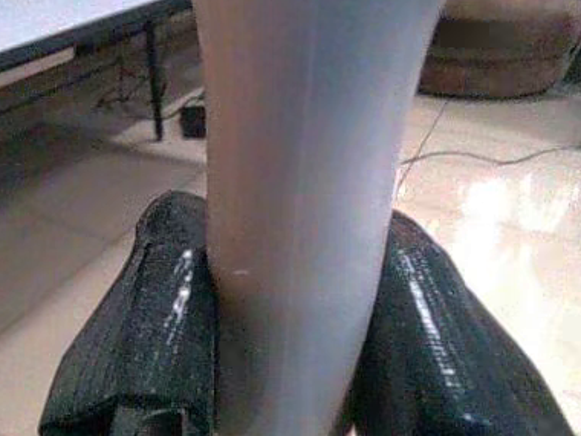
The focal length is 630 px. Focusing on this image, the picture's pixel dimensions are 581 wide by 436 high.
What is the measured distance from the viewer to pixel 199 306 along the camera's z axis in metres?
0.067

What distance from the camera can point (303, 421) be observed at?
78 millimetres

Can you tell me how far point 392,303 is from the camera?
0.074m

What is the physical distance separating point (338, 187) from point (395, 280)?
0.019 m

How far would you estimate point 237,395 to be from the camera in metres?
0.077

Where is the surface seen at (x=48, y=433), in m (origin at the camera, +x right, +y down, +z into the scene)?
(-0.024, 0.022, 0.062)

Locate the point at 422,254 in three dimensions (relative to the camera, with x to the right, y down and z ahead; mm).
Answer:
(16, 4, 78)

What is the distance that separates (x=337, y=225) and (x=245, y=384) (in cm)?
2.5

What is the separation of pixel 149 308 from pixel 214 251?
0.010m

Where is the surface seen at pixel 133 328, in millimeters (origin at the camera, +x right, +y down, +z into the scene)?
(-16, 11, 62)

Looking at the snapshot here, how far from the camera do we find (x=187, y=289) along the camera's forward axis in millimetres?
68

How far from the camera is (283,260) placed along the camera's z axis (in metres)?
0.065

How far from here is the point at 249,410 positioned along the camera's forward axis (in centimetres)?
7.8

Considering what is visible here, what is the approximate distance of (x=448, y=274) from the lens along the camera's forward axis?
0.076 m

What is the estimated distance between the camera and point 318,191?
0.061m
